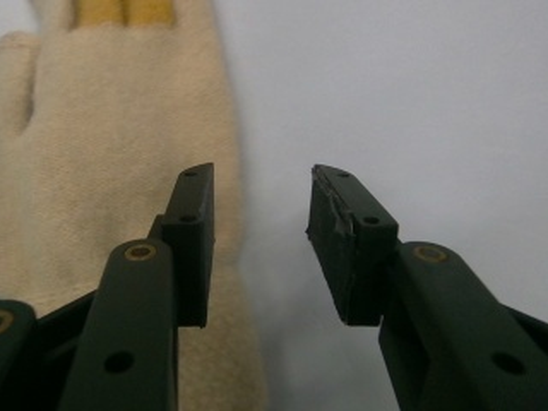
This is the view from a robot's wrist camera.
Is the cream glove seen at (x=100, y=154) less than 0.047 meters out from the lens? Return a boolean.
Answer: False
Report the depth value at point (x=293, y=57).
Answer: 0.144 meters
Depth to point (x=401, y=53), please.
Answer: 0.144 meters
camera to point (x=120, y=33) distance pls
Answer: 0.135 meters
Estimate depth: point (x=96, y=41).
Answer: 0.131 meters
